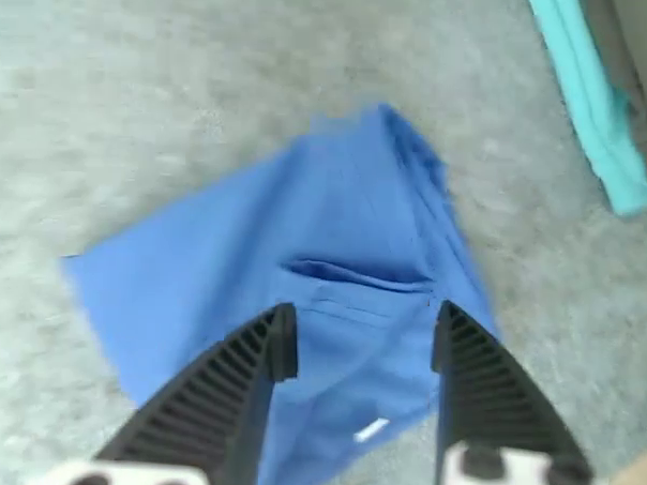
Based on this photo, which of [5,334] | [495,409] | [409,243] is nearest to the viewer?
[495,409]

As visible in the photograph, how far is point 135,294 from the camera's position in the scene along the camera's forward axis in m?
0.227

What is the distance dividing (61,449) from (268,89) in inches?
8.15

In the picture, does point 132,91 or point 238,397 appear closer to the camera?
point 238,397

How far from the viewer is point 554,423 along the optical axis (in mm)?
84

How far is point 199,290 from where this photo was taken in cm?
22.5

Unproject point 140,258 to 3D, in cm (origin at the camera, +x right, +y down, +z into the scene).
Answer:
(-8.5, 0.7, 22.6)

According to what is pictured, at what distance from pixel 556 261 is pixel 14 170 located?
0.870 feet

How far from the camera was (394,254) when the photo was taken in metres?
0.220

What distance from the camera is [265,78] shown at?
22.7cm

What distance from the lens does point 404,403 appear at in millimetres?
238

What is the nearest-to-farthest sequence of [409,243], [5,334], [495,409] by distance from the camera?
[495,409] < [409,243] < [5,334]

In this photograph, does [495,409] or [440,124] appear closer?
[495,409]

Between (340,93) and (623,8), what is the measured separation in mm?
118

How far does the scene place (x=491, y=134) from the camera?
23.0cm

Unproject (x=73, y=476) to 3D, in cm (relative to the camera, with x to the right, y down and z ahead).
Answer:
(-3.7, 3.5, 7.2)

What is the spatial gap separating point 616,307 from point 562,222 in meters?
0.051

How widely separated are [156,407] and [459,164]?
18.4 centimetres

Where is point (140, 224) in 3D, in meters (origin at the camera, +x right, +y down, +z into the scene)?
(-0.085, -0.009, 0.227)

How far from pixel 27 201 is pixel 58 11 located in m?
0.090

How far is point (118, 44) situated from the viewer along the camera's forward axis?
225 millimetres

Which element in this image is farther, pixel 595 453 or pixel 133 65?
pixel 595 453

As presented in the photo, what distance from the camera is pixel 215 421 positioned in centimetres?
9.0
